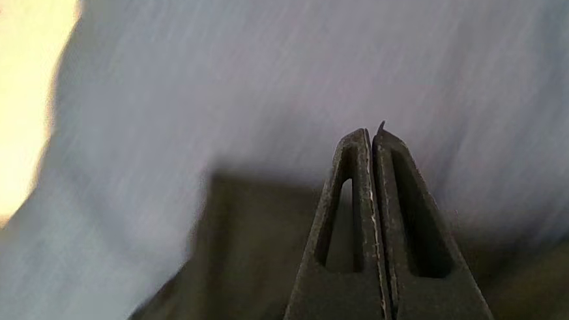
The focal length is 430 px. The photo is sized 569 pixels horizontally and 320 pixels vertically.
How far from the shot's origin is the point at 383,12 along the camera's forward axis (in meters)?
0.153

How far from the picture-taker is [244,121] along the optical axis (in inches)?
7.09

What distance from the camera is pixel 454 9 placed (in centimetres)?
14.5

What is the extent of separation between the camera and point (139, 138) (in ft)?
0.630

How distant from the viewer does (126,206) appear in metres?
0.195

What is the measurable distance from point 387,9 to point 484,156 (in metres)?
0.065

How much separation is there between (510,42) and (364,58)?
5.3cm

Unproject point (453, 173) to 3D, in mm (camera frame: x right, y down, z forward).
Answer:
(63, 5, 151)

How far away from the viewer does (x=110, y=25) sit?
19.1 cm

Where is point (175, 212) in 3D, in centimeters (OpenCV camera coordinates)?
(-4.7, 2.3, 19.1)

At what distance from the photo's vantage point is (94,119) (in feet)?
0.649

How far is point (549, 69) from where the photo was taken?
0.456 feet

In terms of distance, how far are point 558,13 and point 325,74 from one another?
0.086 metres

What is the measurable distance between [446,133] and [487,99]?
1.9 cm

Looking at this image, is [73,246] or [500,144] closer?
[500,144]

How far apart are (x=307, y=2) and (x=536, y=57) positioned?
0.283ft

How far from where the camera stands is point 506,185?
0.148 metres

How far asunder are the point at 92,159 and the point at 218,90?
6.7cm

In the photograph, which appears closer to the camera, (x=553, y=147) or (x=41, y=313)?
(x=553, y=147)

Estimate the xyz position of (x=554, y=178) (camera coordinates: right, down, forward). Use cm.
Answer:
(9.9, 0.7, 14.4)
